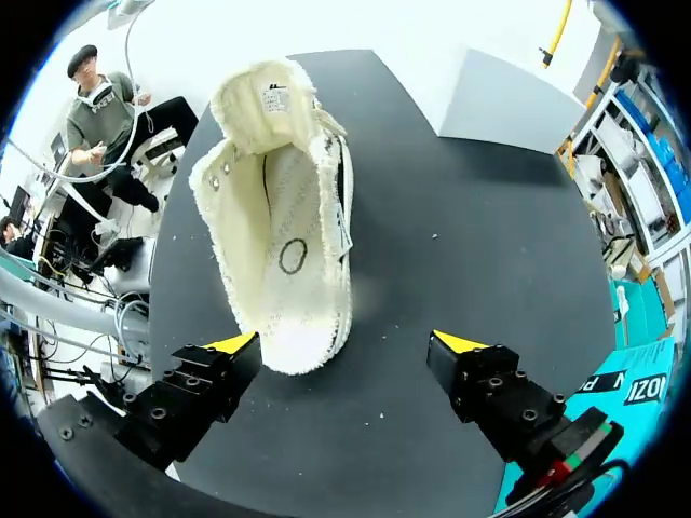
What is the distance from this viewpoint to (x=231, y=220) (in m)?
0.141

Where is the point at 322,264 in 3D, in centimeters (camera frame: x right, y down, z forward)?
(-2.0, 0.7, 18.5)

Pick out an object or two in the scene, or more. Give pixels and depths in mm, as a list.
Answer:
- shoe [282, 216]: 201 mm

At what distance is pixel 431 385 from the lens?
6.28 inches

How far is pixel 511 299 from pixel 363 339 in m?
0.154

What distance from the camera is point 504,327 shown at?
174 millimetres

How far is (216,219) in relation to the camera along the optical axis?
12.3 cm

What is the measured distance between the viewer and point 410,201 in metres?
0.220

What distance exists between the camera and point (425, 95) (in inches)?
9.96

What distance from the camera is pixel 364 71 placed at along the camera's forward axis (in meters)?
0.332

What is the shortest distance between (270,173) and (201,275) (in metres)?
0.126

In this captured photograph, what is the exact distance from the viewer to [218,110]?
0.106 metres

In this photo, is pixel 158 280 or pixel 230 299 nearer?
pixel 230 299

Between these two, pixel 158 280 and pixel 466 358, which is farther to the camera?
pixel 158 280

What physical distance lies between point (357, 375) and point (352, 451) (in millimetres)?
74

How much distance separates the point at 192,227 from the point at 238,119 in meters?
0.144

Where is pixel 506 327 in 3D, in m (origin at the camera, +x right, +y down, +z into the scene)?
(0.156, 0.069, 0.174)

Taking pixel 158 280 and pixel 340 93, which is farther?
pixel 340 93
